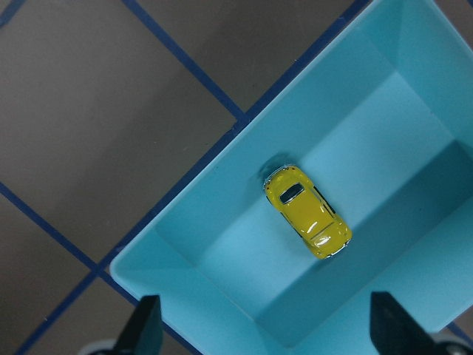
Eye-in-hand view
[request] On screen, must the blue tape grid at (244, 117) move down or up to reach the yellow beetle car?
[reply] down
[request] Does the yellow beetle car come in narrower than 2.5 inches? Write 1 for yes and 0 for no.
[reply] 1
